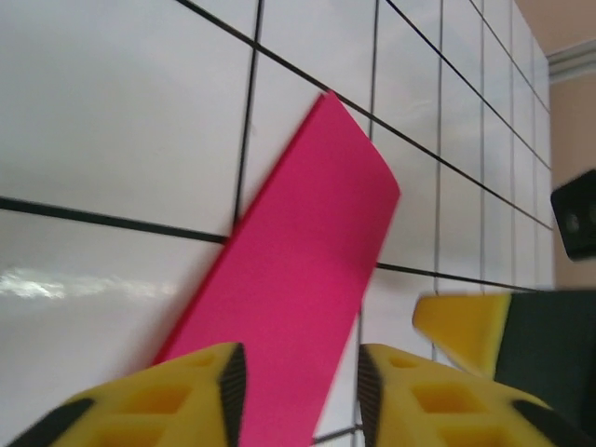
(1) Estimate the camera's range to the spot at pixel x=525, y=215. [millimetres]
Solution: Around 489 millimetres.
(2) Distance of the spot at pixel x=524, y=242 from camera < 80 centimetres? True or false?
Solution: True.
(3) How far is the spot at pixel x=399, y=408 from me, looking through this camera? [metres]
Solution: That's 0.06 metres.
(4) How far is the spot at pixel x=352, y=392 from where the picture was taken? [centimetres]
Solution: It's 22 centimetres away.
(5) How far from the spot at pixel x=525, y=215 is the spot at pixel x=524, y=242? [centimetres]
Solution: ~4 centimetres
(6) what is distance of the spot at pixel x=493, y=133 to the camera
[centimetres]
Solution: About 42 centimetres from the camera.
